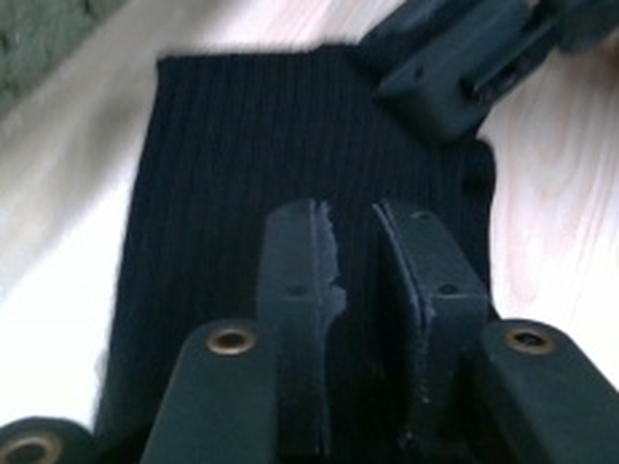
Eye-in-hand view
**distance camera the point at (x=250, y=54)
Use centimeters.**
14.9 centimeters

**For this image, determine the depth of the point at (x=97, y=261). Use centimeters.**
11.7 centimeters

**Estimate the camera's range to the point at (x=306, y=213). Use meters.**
0.096 meters

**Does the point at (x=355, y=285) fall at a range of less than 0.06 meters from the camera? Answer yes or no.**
No

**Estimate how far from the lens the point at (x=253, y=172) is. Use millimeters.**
126 millimeters

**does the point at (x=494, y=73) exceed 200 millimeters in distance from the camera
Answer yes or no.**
No

